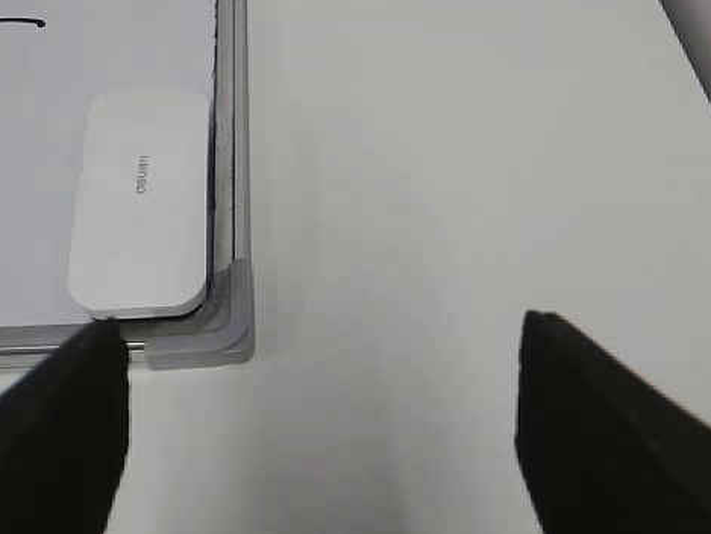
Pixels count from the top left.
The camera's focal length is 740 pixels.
If I drew a straight line from the white table seen at <446, 103> to pixel <353, 348>, how long would it be? Reply in plain English.

Close to 166 mm.

Taking 200 mm as the threshold, is pixel <197, 109> beyond it from the camera? Answer yes or no.

Yes

In three-dimensional space, how far apart are pixel <366, 339> and pixel <285, 173>? Reply in plain English.

Approximately 105 mm.

